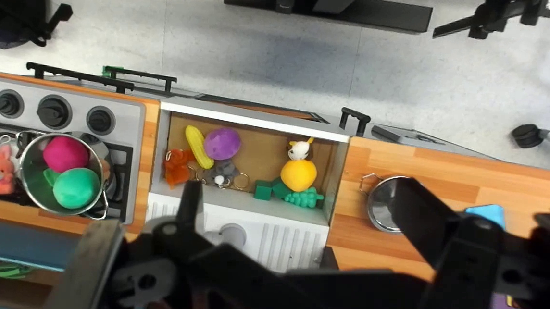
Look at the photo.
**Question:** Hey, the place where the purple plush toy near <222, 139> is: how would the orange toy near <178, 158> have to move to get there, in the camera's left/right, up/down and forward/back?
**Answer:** 8.5 cm right / 3.4 cm up / 2.9 cm back

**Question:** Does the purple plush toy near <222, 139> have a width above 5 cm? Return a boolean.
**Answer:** true

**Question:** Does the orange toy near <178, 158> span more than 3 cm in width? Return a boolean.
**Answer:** true

